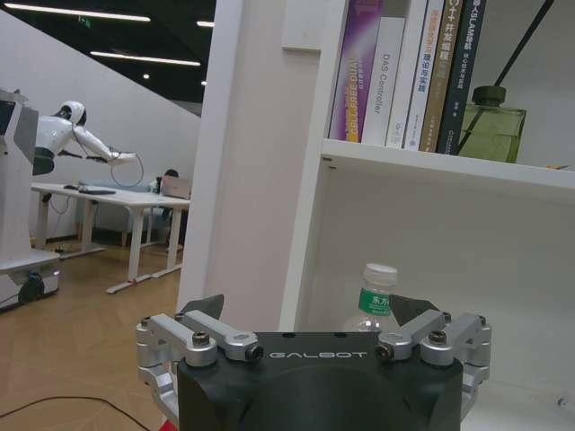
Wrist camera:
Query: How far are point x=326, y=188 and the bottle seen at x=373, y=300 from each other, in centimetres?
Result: Looks like 23.9 centimetres.
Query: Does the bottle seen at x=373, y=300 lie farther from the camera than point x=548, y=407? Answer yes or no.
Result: no
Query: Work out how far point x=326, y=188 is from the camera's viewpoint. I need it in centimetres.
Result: It's 60.8 centimetres away.
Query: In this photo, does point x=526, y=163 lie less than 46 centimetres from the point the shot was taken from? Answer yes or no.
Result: no
